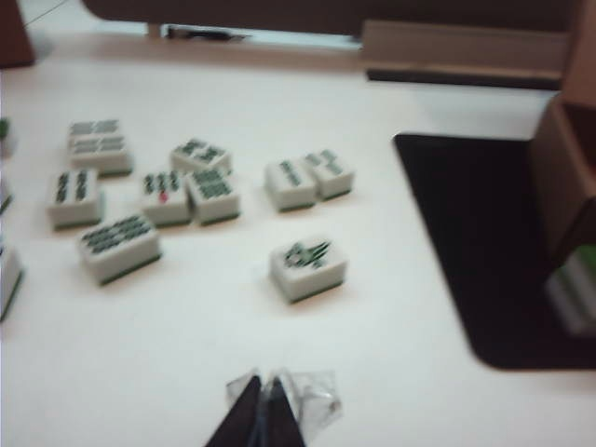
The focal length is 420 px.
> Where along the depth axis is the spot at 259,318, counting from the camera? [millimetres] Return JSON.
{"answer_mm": 263}
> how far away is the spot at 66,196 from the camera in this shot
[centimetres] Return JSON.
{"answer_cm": 30.7}
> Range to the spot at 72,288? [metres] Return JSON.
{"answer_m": 0.269}
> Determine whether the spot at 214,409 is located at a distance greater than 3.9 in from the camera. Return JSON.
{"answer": true}
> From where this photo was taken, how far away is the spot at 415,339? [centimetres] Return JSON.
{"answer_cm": 25.9}
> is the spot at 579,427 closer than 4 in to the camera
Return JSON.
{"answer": false}
